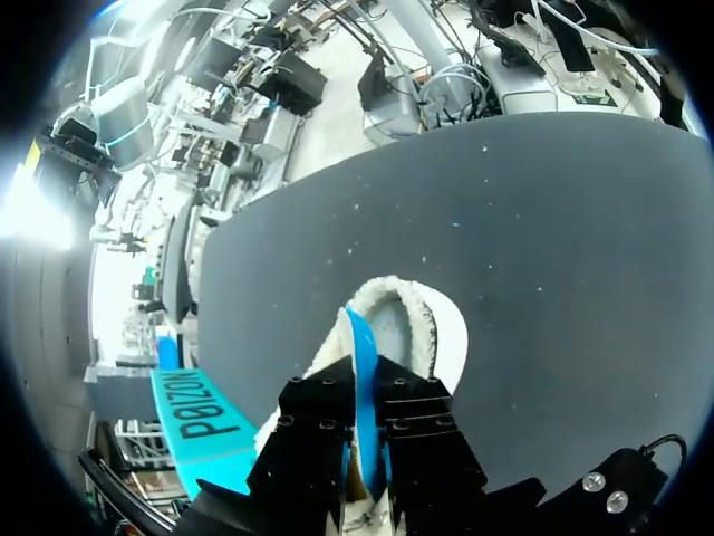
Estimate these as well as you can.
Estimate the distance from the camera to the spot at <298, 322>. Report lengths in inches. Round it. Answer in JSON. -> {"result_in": 10}
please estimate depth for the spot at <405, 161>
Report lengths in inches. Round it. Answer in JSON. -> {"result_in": 7}
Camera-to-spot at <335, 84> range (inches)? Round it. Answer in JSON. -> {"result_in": 63}
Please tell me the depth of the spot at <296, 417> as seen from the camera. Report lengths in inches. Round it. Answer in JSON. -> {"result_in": 3}
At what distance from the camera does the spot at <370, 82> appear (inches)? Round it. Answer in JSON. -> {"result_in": 28}
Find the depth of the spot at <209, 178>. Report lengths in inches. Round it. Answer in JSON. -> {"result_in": 97}
